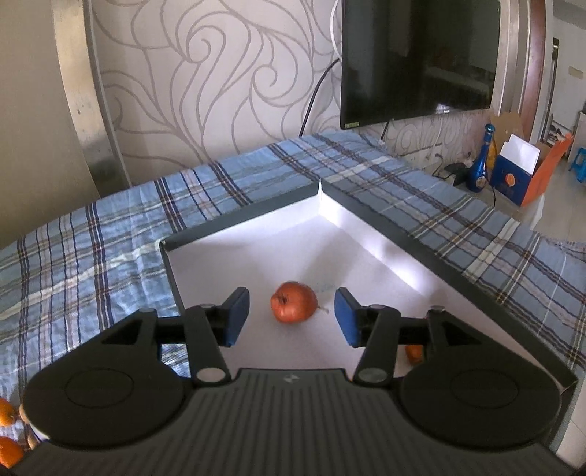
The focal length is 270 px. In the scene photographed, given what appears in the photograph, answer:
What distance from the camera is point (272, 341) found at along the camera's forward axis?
0.615ft

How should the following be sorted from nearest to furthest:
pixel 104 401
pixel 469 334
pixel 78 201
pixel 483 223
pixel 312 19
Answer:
pixel 104 401, pixel 469 334, pixel 483 223, pixel 78 201, pixel 312 19

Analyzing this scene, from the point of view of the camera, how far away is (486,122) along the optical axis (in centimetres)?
114.7

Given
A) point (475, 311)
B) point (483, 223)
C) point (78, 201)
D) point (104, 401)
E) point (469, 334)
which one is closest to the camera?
point (104, 401)

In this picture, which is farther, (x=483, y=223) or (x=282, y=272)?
(x=483, y=223)

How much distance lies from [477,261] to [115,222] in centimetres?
42.4

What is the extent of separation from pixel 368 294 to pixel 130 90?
486 millimetres

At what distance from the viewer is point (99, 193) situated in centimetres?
38.4

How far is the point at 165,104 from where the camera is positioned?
1.400 ft

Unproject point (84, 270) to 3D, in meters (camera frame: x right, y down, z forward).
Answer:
(-0.239, 0.046, 0.247)

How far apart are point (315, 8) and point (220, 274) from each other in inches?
22.56

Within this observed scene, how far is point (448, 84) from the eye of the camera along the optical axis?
0.682m

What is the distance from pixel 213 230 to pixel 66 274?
0.667 ft

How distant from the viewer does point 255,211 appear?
10.32 inches

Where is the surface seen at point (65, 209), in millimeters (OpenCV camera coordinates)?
(-404, -37, 361)

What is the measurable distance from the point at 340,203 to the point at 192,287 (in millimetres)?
161

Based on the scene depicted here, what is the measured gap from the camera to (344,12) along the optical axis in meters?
0.401

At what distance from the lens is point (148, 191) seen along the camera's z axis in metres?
0.339

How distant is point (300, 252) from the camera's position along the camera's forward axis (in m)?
0.254

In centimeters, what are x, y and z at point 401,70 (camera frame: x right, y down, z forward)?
(27.1, -39.7, 55.9)

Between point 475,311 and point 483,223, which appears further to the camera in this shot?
point 483,223

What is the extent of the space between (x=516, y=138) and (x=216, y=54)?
1232 millimetres

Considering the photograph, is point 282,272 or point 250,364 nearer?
point 250,364
